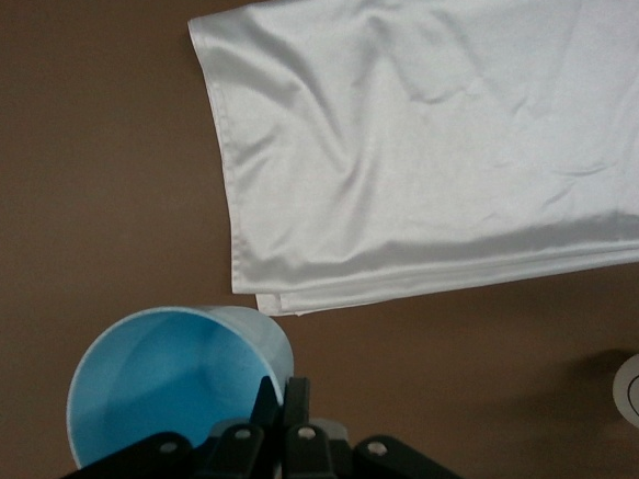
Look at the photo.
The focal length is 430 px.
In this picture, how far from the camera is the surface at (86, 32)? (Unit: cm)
It's about 49.4 cm away.
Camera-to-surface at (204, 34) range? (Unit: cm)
About 46.8 cm from the camera.
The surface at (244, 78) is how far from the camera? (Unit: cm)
The depth is 48.3 cm.
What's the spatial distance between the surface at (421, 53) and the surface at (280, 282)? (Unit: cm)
Close to 30.0 cm.
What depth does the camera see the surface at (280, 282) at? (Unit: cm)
Approximately 49.3 cm.
